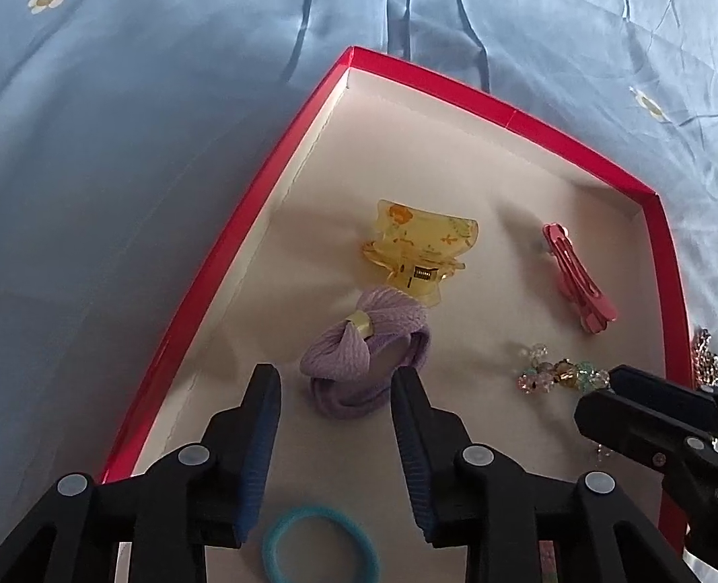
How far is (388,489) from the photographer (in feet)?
0.423

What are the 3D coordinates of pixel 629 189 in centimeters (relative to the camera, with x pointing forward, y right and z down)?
(21.4, 17.1, -6.1)

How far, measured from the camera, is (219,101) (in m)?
0.210

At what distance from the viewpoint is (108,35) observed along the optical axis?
0.739ft

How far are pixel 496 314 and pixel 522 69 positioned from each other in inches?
8.21

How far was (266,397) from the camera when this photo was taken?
98mm

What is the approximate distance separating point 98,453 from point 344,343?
93mm

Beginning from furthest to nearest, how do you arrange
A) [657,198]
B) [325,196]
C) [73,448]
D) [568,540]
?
[657,198] > [325,196] > [73,448] > [568,540]

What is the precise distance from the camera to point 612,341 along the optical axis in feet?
0.585

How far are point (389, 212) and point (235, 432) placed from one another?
0.316ft

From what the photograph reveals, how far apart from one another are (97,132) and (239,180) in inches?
3.90

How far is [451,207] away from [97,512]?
0.596ft

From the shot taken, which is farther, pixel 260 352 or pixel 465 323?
pixel 465 323

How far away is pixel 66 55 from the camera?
207 millimetres

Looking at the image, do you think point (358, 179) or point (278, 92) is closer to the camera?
point (358, 179)

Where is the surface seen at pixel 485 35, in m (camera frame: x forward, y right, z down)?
(0.284, 0.108, -0.209)

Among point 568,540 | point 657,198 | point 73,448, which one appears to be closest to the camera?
point 568,540

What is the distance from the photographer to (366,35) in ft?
0.906

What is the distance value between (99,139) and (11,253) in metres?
0.079

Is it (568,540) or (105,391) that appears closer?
(568,540)

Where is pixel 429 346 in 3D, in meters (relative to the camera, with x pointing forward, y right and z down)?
(0.152, 0.026, 0.021)

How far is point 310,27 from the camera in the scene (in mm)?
272

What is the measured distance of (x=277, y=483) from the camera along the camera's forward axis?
12.2 centimetres
